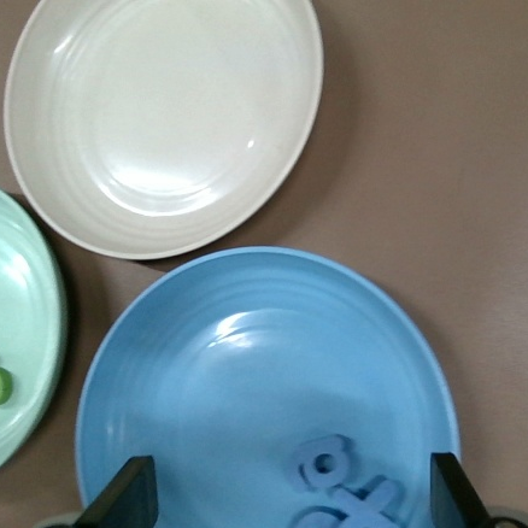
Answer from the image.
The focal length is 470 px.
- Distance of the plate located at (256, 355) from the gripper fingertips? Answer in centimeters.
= 9.8
